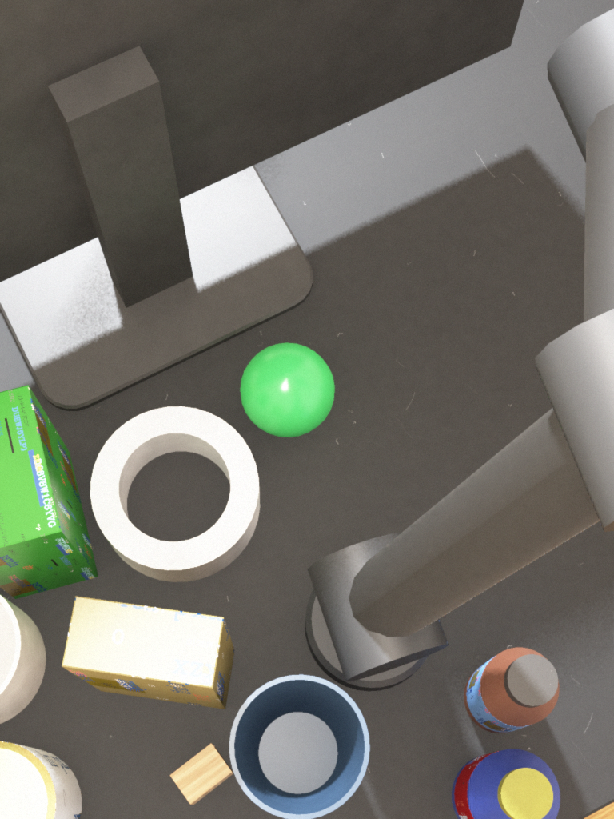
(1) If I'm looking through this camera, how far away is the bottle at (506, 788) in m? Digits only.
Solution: 0.740
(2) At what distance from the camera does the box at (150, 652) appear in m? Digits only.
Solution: 0.728
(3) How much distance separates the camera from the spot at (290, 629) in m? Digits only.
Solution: 0.895
